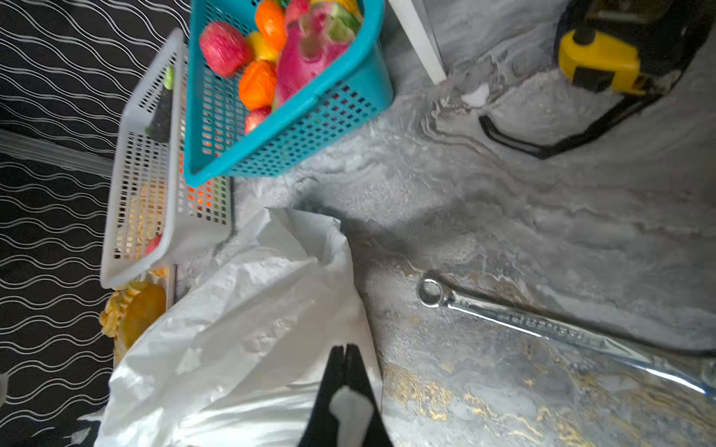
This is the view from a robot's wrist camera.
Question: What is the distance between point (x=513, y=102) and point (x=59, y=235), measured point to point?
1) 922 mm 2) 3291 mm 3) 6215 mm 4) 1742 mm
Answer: 1

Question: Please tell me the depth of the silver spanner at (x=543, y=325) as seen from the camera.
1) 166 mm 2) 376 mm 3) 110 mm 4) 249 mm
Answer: 1

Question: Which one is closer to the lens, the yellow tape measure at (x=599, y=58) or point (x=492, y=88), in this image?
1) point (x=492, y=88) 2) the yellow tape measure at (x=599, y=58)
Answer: 2

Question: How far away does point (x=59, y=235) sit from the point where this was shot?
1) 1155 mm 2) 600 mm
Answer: 2

